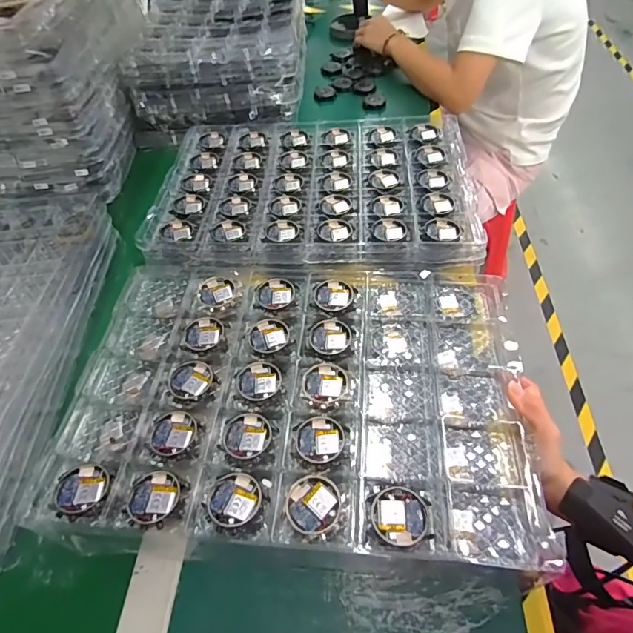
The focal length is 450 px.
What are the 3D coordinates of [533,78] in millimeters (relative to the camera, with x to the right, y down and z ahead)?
(444, -487, 920)

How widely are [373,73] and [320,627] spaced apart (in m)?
0.97

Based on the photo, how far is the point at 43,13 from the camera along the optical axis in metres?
0.56

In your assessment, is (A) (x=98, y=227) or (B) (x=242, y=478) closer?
(B) (x=242, y=478)

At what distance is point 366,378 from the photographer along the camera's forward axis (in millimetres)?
467

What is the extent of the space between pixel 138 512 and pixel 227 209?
40.2cm

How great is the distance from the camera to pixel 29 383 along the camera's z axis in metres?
0.44

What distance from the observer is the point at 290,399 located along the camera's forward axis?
0.44 meters

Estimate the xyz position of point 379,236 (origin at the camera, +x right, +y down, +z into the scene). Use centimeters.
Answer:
(8.0, -10.3, 57.5)

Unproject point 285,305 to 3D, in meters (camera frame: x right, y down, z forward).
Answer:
(-0.035, -0.012, 0.513)

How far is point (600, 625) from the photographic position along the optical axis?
388mm

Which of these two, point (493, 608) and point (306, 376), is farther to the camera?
point (306, 376)

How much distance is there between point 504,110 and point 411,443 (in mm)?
863

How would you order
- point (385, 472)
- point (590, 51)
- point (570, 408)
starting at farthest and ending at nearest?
point (590, 51), point (570, 408), point (385, 472)

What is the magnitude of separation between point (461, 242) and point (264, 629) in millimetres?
460

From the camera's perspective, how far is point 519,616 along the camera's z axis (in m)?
0.35

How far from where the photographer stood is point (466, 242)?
0.57 meters

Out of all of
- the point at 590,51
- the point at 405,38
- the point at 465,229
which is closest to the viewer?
the point at 465,229

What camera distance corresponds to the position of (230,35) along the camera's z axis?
835 mm

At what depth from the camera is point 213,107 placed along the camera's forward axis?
0.81m

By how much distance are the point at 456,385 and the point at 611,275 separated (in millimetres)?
1766

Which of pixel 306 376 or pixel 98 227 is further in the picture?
pixel 98 227

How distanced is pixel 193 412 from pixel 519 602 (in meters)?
0.32
